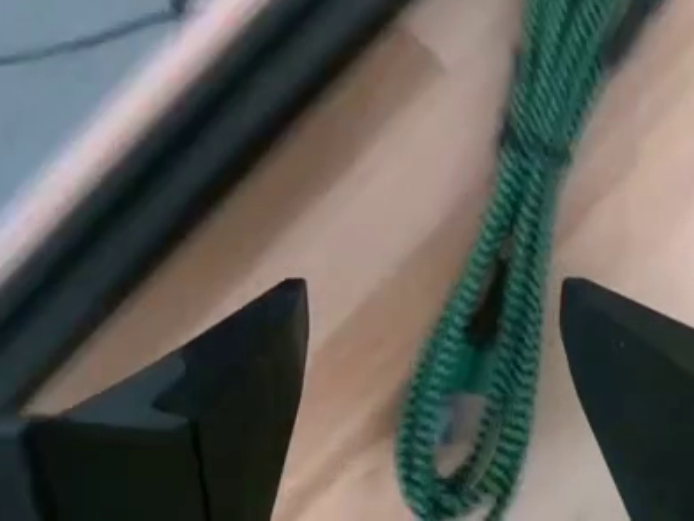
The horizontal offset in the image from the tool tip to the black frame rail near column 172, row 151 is 2.2 inches left.
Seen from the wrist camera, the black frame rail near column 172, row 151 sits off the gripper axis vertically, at 1.0 inches up.
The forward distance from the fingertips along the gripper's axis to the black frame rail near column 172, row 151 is 0.9 inches.
